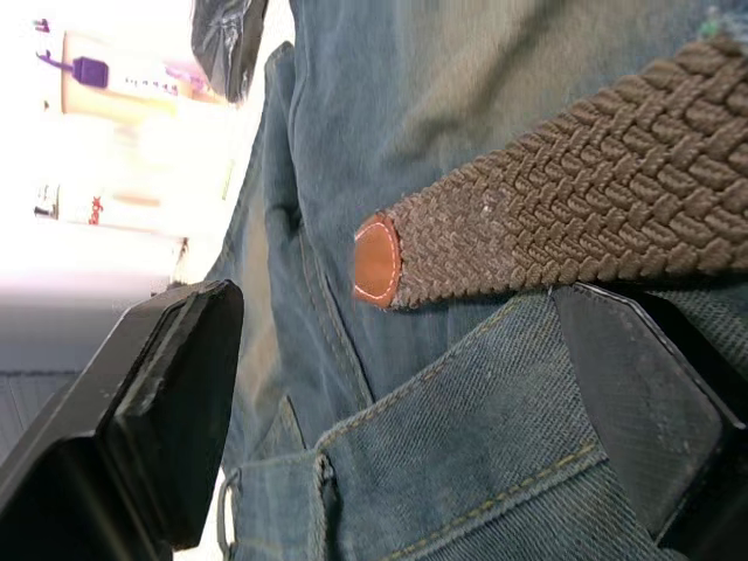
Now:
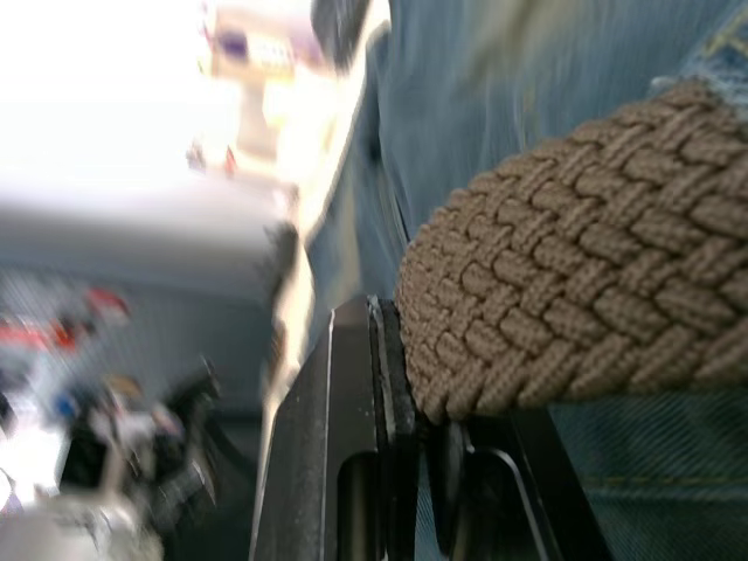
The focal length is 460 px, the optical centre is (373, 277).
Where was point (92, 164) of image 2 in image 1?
out of view
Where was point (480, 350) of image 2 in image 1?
moved
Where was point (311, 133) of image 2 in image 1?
[200, 180]
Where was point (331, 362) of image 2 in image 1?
on the gripper
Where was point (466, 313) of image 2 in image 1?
moved
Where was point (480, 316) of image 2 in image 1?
moved
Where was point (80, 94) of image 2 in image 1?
out of view
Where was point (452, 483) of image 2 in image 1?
on the gripper
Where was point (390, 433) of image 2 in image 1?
on the gripper
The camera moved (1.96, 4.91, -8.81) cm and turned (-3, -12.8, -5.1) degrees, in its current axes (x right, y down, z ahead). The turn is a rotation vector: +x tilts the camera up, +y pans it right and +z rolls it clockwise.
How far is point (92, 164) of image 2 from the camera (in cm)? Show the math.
Match in image 1: out of view, so can't triangulate
Depth by eye ≈ 90.2 cm
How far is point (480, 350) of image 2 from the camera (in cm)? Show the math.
Match in image 1: it moved, so can't triangulate
Depth by eye ≈ 5.7 cm
